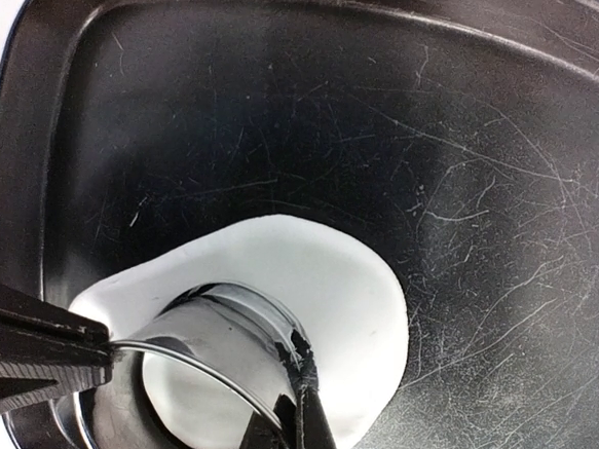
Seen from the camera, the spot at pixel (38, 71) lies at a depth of 10.1 cm.
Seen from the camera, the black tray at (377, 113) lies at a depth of 9.4 cm.
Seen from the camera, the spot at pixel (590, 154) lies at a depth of 8.4 cm.
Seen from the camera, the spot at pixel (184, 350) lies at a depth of 7.6 cm.
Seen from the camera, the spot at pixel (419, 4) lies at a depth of 8.8 cm.
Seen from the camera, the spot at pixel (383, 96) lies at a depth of 9.3 cm.
